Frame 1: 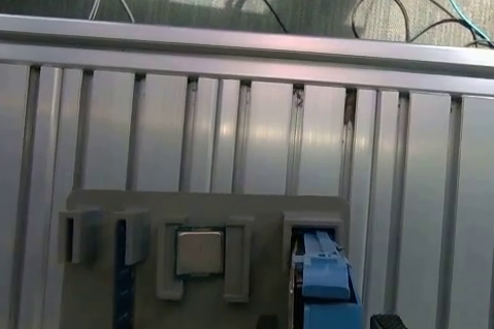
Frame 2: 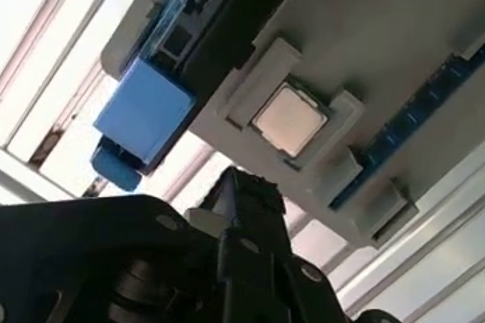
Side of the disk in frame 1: right.
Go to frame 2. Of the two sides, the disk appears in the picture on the left.
